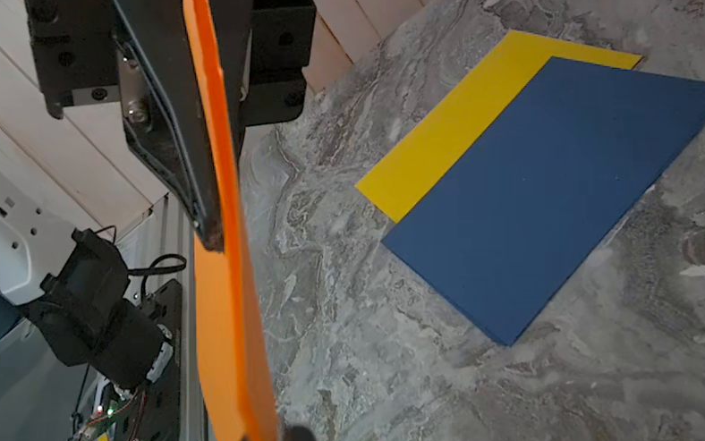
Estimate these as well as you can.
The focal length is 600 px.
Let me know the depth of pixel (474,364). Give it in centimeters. It's 39.7 centimeters away.
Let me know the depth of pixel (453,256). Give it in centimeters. It's 45.9 centimeters away.
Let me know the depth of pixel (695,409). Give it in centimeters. It's 31.6 centimeters away.
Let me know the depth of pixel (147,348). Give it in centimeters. It's 55.9 centimeters away.
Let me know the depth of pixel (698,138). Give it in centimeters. It's 39.9 centimeters away.
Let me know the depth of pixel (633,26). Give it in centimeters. It's 49.3 centimeters away.
